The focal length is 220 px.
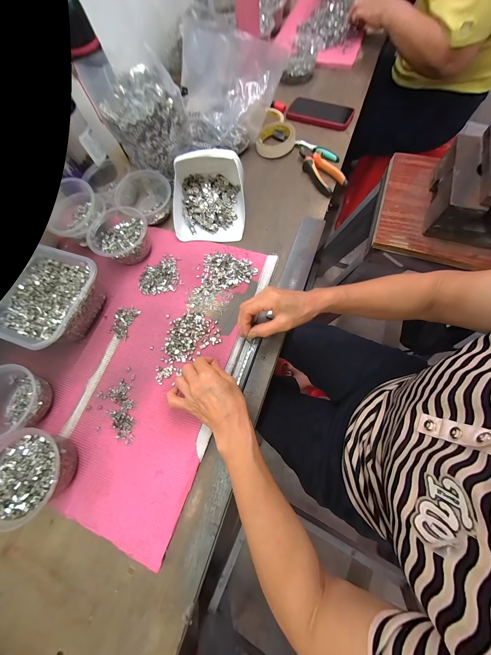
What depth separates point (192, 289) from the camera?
434 millimetres

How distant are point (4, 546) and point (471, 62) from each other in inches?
58.85

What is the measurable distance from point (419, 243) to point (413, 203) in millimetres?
115

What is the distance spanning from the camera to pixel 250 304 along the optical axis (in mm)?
330

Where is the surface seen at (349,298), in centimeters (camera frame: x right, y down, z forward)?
(16.0, -4.4, 33.8)

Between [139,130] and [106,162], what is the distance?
0.153 metres

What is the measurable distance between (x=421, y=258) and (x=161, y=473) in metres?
0.653

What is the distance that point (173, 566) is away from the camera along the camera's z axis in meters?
0.301

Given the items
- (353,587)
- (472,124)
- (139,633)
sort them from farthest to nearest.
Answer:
(472,124) → (139,633) → (353,587)

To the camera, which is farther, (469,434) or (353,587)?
(353,587)

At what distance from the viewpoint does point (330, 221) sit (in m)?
1.301

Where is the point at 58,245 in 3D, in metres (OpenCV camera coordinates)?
(-0.425, -0.186, 0.500)

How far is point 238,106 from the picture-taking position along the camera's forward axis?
49.2 centimetres

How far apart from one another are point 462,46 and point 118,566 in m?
1.354

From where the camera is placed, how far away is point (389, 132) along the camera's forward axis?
97.8 centimetres

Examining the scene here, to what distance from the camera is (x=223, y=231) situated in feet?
1.589

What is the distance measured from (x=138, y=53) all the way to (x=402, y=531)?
115.6cm

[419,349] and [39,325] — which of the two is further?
[419,349]

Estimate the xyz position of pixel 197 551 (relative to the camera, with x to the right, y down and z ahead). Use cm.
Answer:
(-6.7, 31.2, 30.7)

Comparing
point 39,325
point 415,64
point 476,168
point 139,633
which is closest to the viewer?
point 139,633

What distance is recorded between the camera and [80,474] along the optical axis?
34.1 centimetres

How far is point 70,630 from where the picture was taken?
0.291m

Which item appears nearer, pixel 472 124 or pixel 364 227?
pixel 364 227
